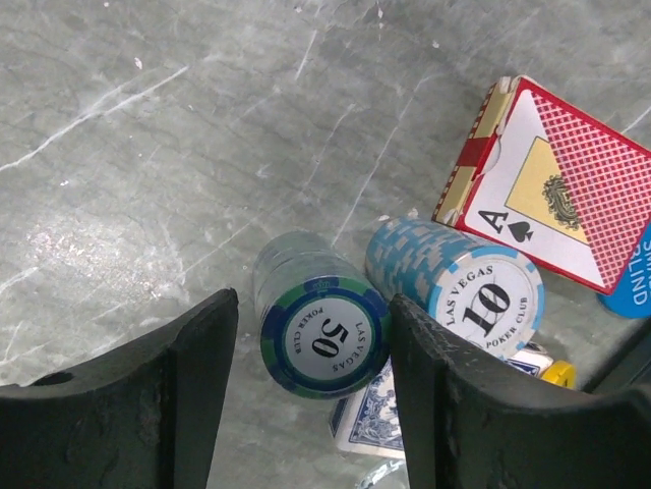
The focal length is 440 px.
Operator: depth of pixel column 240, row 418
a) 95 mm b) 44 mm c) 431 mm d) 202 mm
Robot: d) 202 mm
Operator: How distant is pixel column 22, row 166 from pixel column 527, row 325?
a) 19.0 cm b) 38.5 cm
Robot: a) 19.0 cm
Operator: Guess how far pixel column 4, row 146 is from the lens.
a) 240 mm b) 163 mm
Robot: b) 163 mm
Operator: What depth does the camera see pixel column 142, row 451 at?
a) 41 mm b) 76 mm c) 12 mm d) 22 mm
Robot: b) 76 mm
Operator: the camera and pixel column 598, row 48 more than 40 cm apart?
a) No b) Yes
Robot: a) No
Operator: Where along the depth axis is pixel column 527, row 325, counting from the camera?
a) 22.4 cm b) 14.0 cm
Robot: b) 14.0 cm
